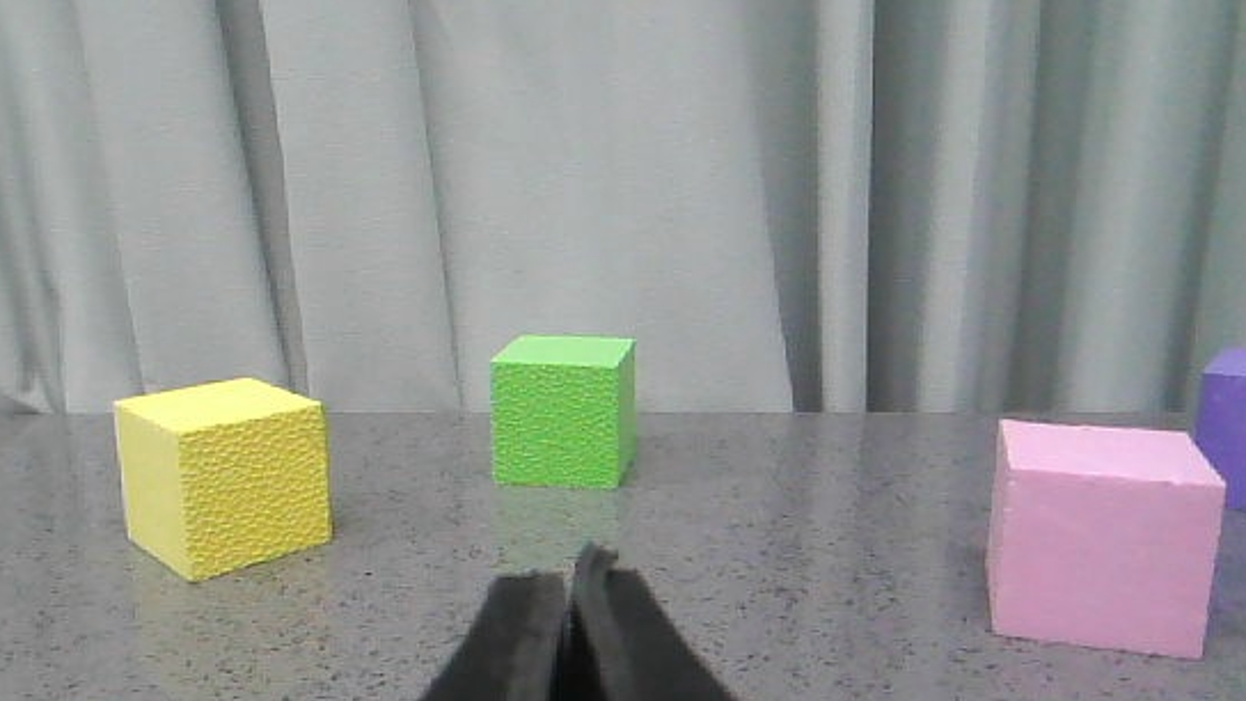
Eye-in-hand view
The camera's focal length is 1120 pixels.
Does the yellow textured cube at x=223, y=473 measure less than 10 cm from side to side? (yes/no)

Yes.

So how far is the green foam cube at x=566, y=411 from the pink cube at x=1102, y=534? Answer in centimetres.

About 23.5 cm.

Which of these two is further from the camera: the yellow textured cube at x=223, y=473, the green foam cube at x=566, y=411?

The green foam cube.

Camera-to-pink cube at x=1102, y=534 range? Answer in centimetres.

About 36.2 cm.

